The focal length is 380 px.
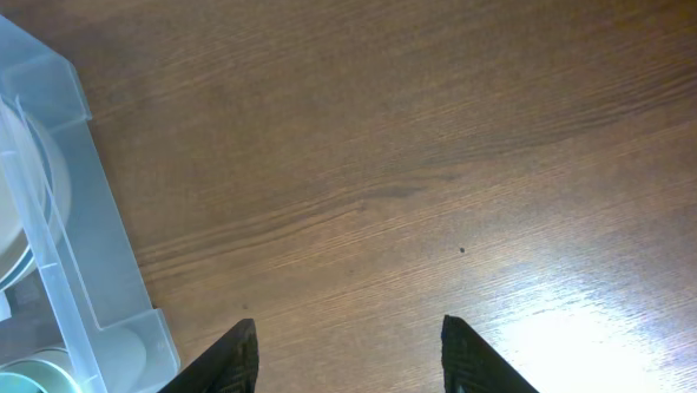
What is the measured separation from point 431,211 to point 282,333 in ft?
0.62

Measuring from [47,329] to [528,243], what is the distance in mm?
491

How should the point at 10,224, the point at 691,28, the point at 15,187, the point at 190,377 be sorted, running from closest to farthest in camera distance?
the point at 190,377 → the point at 15,187 → the point at 10,224 → the point at 691,28

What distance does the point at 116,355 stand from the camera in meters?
0.30

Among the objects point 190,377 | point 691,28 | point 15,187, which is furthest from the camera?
point 691,28

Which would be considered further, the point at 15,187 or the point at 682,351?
the point at 682,351

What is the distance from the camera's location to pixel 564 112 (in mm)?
379

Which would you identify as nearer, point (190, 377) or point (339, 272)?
point (190, 377)

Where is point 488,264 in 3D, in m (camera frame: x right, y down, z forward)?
(0.137, 0.067, 0.376)

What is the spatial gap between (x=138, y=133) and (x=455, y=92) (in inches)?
12.68

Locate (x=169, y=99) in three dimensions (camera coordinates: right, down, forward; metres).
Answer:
(-0.182, -0.098, 0.385)

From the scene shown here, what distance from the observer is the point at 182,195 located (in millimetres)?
382

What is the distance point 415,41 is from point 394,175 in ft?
0.44

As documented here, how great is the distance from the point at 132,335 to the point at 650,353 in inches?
19.65

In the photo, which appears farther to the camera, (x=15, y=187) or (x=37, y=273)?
(x=37, y=273)

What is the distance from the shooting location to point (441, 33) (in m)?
0.38

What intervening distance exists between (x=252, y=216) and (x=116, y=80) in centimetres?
19.9

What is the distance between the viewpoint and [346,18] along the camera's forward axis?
0.38 metres

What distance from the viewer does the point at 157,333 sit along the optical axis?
375mm

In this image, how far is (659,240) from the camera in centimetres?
37.4

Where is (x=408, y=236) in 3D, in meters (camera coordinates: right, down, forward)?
(0.059, 0.039, 0.378)

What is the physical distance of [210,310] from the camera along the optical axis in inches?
14.91

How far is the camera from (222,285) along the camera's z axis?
0.38 m
